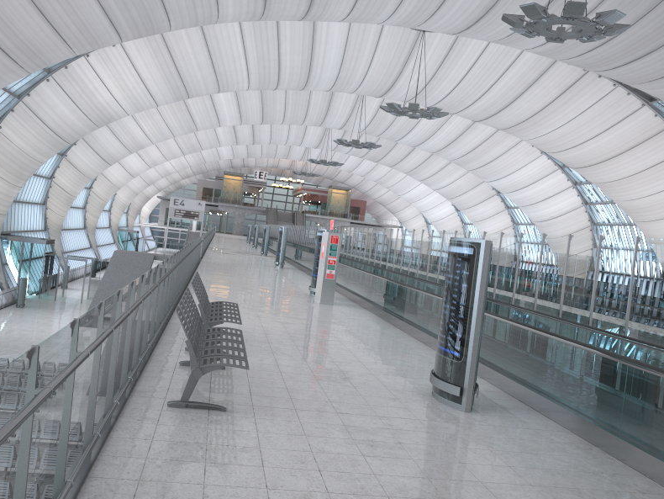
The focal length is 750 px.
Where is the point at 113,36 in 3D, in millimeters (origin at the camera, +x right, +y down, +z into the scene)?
(-9093, -8834, 30907)

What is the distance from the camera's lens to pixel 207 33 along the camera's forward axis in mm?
42718

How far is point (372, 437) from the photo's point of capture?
21.7ft

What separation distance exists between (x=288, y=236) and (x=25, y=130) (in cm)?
2205

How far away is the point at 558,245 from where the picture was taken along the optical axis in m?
12.2

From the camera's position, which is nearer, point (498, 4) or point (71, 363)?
point (71, 363)

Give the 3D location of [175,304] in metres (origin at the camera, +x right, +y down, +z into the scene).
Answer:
(-3.10, 1.08, 14.78)

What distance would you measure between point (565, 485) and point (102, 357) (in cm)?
373

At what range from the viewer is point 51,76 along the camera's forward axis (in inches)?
1664

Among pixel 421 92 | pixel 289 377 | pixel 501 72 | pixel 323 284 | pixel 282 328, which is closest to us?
pixel 289 377

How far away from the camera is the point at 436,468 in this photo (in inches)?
233

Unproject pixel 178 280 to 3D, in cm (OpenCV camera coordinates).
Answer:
(-325, 66, 1583)

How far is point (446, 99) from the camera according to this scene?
165 ft

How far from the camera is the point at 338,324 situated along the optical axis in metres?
14.8

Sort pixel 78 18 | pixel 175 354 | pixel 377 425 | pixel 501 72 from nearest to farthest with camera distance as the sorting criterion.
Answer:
1. pixel 377 425
2. pixel 175 354
3. pixel 78 18
4. pixel 501 72

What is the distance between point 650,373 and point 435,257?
40.4 ft

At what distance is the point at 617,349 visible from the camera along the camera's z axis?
958 centimetres

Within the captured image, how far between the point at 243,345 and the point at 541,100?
43.7m

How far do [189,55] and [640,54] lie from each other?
25048 millimetres

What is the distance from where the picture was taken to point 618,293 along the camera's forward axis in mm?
10213

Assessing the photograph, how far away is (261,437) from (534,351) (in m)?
4.24

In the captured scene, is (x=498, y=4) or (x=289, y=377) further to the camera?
(x=498, y=4)

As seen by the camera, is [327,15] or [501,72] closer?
[327,15]
